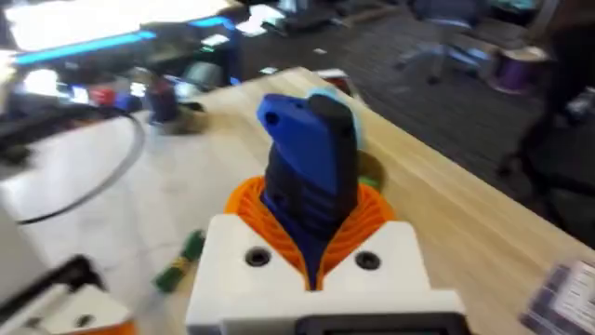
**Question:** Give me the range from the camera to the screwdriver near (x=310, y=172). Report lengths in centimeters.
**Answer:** Maybe 15.2 cm.

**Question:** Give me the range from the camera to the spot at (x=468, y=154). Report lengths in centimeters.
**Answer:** Maybe 203.4 cm.

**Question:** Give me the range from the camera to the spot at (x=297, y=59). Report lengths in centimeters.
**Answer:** Maybe 326.2 cm.

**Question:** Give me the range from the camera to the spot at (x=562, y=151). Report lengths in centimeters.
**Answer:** Maybe 127.1 cm.

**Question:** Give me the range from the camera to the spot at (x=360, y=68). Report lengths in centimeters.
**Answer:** Maybe 303.9 cm.

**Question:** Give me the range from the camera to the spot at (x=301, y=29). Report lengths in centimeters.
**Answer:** Maybe 386.7 cm.

